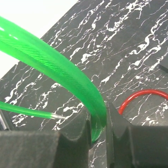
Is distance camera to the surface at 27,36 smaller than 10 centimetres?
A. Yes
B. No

A

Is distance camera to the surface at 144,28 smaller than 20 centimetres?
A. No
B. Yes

A

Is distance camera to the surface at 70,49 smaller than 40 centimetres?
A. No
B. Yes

A

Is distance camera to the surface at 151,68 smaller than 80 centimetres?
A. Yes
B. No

A

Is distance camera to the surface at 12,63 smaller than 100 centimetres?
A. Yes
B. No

A

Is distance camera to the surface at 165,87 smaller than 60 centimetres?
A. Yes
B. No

A

